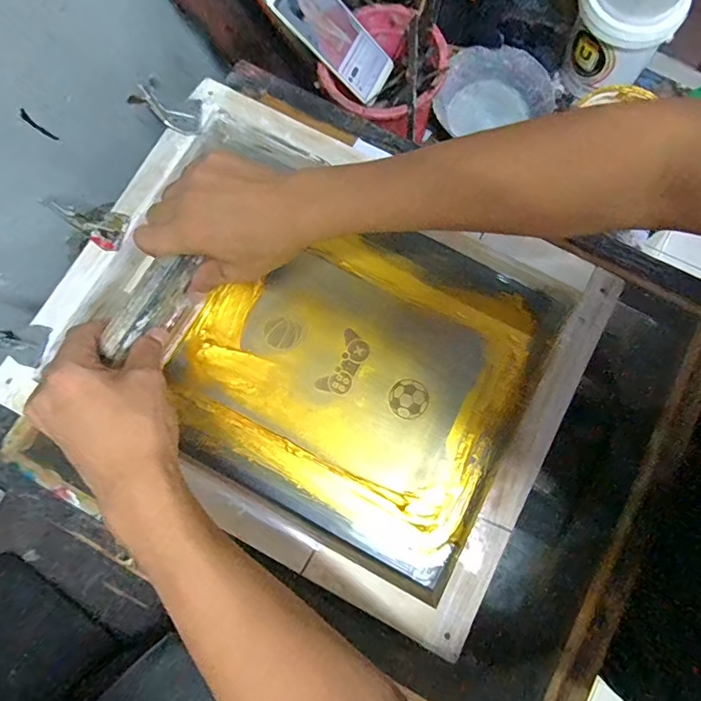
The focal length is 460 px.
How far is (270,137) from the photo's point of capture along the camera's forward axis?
0.463m

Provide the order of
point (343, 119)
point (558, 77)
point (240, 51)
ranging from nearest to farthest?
point (343, 119) → point (240, 51) → point (558, 77)

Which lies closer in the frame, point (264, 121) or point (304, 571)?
point (304, 571)

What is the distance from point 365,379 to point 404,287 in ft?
0.329

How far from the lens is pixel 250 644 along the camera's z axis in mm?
259

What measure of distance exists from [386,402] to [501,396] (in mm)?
110

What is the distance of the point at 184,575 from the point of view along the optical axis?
27.2 centimetres

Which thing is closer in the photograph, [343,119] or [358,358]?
[358,358]

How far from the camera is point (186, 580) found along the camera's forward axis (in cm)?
27.2

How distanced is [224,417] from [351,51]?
1.506ft

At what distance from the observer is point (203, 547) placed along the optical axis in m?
0.278

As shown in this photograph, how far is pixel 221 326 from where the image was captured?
1.517 feet

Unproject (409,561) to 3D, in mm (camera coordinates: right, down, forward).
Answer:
(54, 188, 404)

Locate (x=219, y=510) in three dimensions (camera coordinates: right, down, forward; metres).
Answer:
(-0.106, 0.132, 0.390)

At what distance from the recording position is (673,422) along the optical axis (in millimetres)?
412

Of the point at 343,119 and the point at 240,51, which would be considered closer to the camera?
the point at 343,119

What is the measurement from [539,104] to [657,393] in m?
0.409

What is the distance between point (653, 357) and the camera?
427 millimetres

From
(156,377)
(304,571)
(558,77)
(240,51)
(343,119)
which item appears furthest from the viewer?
(558,77)

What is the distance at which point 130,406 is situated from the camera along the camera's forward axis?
1.014ft

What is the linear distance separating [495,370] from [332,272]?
0.189 m

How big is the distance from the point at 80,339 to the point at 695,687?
0.535 meters

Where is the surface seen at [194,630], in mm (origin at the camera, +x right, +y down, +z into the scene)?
(-86, 157, 267)
